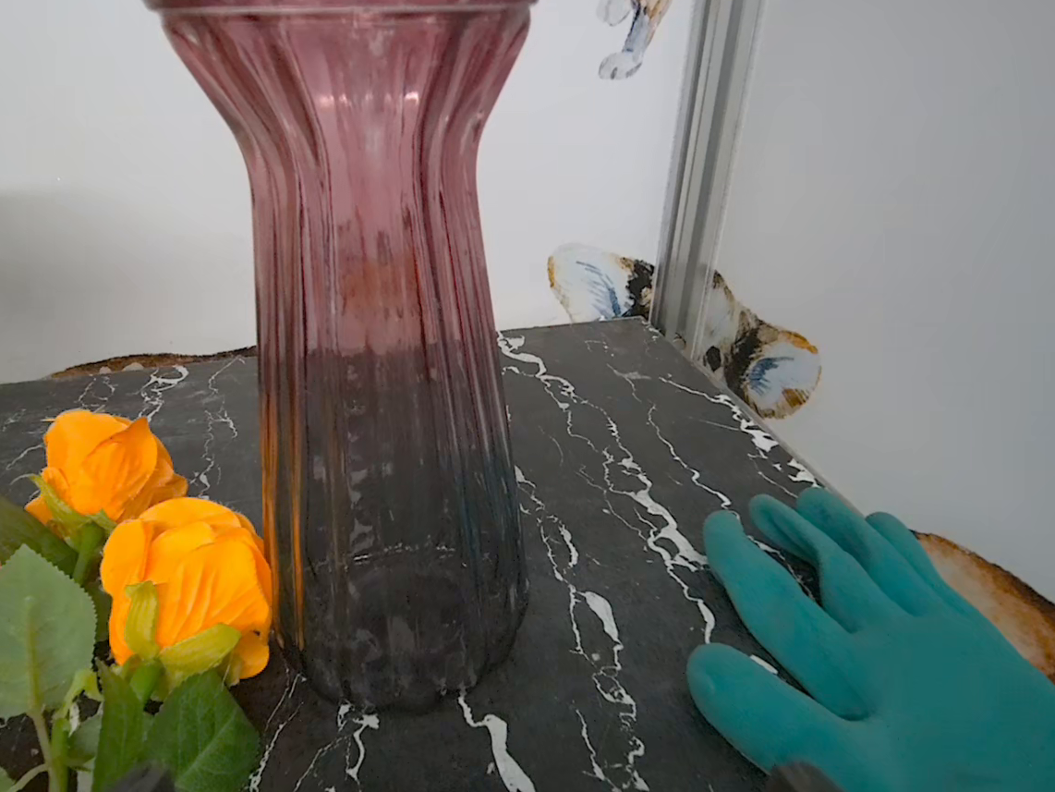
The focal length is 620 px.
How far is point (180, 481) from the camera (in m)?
0.315
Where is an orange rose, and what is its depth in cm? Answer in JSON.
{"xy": [107, 473], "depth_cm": 27.8}
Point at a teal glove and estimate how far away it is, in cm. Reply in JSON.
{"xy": [927, 716], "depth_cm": 20.8}
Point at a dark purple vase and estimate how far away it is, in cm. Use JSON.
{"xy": [347, 50], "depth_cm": 12.3}
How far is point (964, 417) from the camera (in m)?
0.315
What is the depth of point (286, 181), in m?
0.150
